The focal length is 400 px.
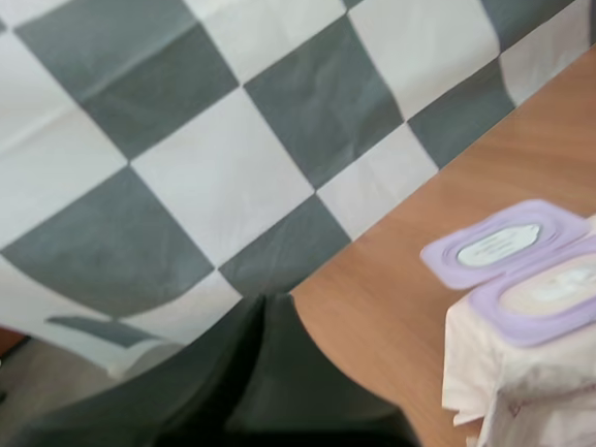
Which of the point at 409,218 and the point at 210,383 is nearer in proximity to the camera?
the point at 210,383

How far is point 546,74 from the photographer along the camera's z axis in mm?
571

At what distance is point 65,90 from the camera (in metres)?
0.41

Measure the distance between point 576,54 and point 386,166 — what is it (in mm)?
347

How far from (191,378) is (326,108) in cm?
46.9

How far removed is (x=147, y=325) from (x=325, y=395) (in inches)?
18.64

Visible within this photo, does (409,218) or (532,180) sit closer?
(532,180)

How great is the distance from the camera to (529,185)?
0.43 meters

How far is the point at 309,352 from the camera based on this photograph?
0.09 m

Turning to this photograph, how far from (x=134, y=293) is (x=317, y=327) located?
0.715ft

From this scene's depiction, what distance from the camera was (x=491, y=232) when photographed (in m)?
0.31

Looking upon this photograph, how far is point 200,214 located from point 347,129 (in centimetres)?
21.3

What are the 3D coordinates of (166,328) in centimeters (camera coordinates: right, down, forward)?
(-16.0, 12.9, 49.6)

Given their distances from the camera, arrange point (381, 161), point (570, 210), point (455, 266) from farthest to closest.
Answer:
point (381, 161)
point (570, 210)
point (455, 266)

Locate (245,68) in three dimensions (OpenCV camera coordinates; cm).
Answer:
(-6.1, -17.9, 46.9)

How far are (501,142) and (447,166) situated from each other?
0.242 ft

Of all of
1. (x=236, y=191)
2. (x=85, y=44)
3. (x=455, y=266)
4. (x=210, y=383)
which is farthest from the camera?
(x=236, y=191)

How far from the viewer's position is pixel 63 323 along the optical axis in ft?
1.51

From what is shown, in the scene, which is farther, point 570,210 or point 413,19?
point 413,19

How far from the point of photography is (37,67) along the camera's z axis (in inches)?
15.68

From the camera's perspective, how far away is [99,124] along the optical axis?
16.91 inches

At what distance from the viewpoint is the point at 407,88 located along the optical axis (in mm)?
519

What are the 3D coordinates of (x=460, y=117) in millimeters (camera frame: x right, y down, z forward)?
(224, -147, 546)
